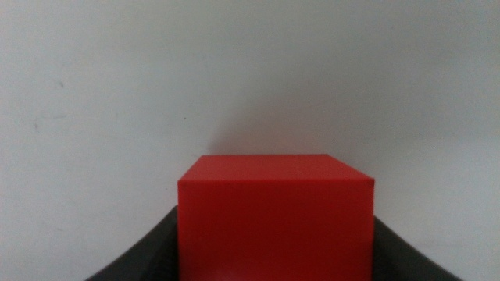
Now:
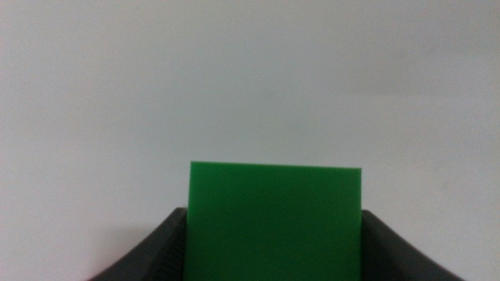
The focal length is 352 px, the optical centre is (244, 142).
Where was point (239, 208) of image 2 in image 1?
moved
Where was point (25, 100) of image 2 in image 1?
out of view
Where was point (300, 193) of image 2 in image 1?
moved
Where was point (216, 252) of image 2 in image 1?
moved
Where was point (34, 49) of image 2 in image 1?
out of view
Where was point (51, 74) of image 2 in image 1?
out of view
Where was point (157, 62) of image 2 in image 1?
out of view
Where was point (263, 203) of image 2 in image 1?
moved
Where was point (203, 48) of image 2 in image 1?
out of view
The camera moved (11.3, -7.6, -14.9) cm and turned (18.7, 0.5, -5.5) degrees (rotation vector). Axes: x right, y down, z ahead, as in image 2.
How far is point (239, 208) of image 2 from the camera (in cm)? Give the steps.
Same point in image 1: it moved, so can't triangulate
Depth ≈ 10.0 cm
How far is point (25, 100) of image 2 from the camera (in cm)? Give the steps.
Same point in image 1: out of view, so can't triangulate
Depth ≈ 33.1 cm
